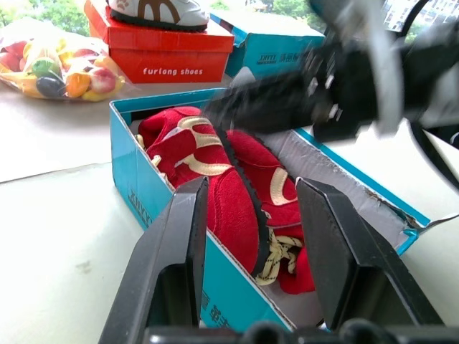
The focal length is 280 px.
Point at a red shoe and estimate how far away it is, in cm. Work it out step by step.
Position in the image: (182, 143)
Endpoints: (161, 112), (263, 265)
Apparent size = sqrt((263 - 161)**2 + (265 - 112)**2) = 184 px
Real size ~ 13.7 cm
Distance from the camera = focal length * real size / apparent size = 280 * 13.7 / 184 = 20.8 cm
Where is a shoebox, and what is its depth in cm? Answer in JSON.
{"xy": [152, 55], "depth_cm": 44.5}
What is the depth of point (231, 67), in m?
0.57
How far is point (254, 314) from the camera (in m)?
0.14
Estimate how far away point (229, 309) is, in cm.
15.9
